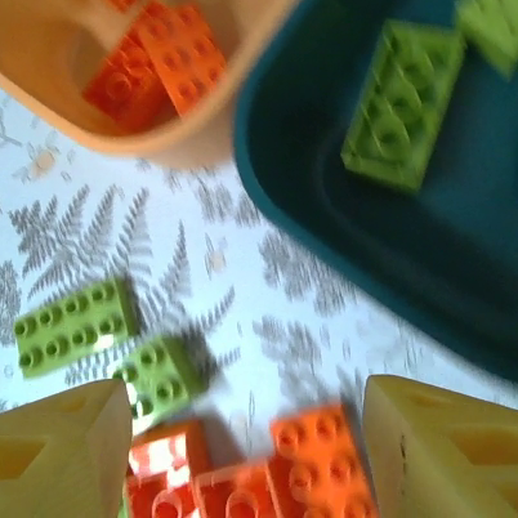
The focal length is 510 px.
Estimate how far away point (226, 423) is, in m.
0.22
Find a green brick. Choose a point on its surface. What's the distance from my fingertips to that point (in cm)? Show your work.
Where the fingertips would meet: at (247, 400), depth: about 9.3 cm
Green brick: at (419, 59), depth: about 20.9 cm
Forward = object depth - fingertip depth = 20.9 - 9.3 = 11.6 cm
Right of the fingertips: about 7.3 cm
Down from the fingertips: about -9.8 cm
Distance = sqrt(forward^2 + right^2 + down^2) = sqrt(11.6^2 + 7.3^2 + (-9.8)^2) = 16.8 cm
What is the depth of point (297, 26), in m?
0.18
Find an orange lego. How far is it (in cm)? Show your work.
Location: (187, 57)
Opposite edges: (156, 71), (213, 41)
Size in the image = sqrt((213 - 156)^2 + (71 - 41)^2) = 64 px
Real size: about 3.0 cm
Distance from the camera = focal length * real size / size in the image = 510 * 3.0 / 64 = 23.9 cm
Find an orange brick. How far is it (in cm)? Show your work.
Location: (316, 469)
Opposite edges: (272, 483), (359, 459)
Size in the image = sqrt((359 - 272)^2 + (483 - 459)^2) = 90 px
Real size: about 3.5 cm
Distance from the camera = focal length * real size / size in the image = 510 * 3.5 / 90 = 19.8 cm
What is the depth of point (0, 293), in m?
0.28
